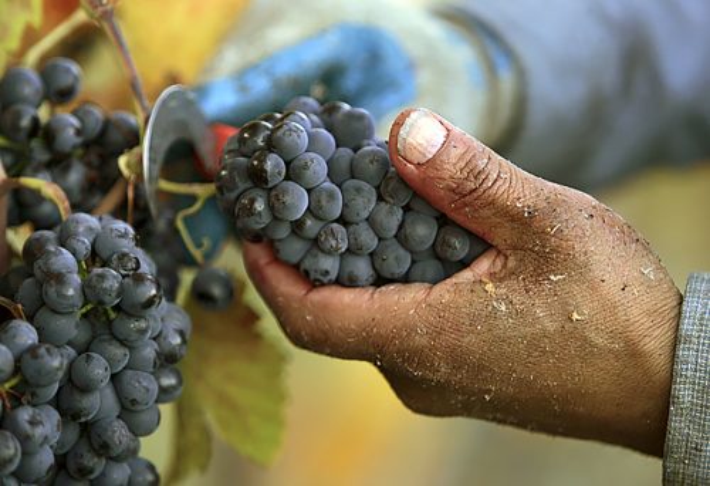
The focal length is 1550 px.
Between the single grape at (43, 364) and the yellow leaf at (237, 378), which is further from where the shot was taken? The yellow leaf.
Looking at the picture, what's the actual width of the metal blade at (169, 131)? 28 mm.
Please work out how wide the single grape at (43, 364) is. 15 mm.
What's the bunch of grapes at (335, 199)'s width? 58 mm.
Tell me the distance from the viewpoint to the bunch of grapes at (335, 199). 535 mm.
